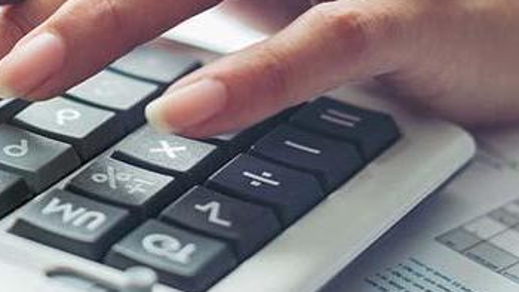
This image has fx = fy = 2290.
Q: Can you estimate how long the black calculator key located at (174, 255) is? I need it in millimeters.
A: Along its longest axis, the black calculator key located at (174, 255) measures 21 mm.
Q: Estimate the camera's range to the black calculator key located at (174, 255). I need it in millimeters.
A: In this image, the depth of the black calculator key located at (174, 255) is roughly 394 mm.
